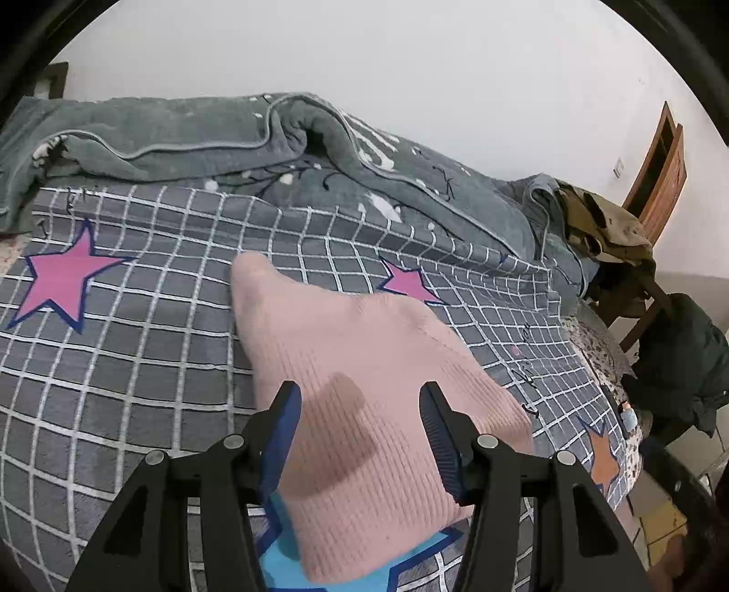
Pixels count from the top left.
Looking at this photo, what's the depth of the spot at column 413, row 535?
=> approx. 4.8 inches
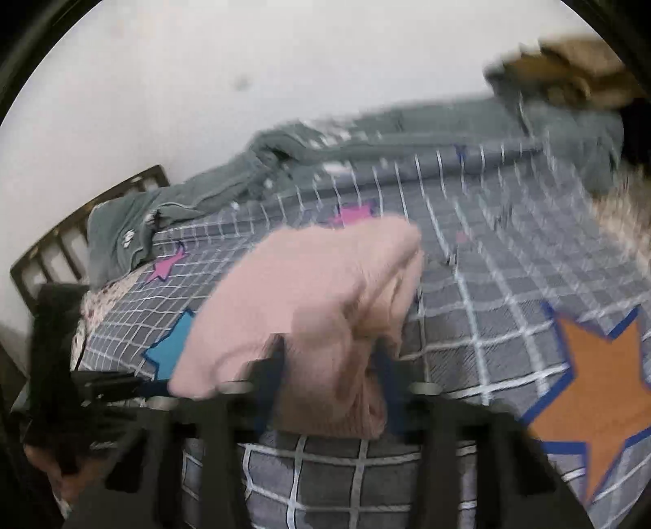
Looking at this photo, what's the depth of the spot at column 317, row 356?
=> approx. 5.0 inches
